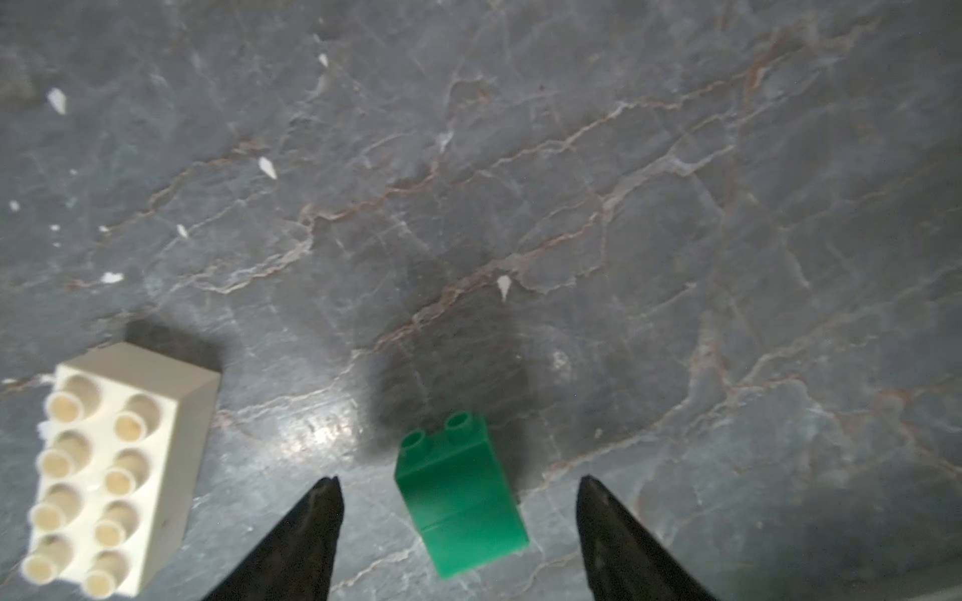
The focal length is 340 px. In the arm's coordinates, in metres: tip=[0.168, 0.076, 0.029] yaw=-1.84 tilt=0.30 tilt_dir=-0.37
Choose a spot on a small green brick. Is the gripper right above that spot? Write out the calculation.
Small green brick: pixel (449, 477)
Going straight down, the gripper lands at: (464, 478)
Error right in the image ≈ -0.004 m
Error up in the image ≈ 0.001 m
Image right, in the arm's axes = (cos(yaw), sin(yaw)) = (cos(-1.84), sin(-1.84)) = (-0.266, -0.964)
Image up, in the arm's axes = (-sin(yaw), cos(yaw)) = (0.964, -0.266)
Move = error right × image right + error up × image up = -0.004 × (-0.266, -0.964) + 0.001 × (0.964, -0.266) = (0.002, 0.004) m
Goal = tip + move = (0.168, 0.076) + (0.002, 0.004) = (0.170, 0.080) m
Length of the move = √(0.002² + 0.004²) = 0.004 m
Lined up (within 0.02 m)? 0.004 < 0.02, so yes
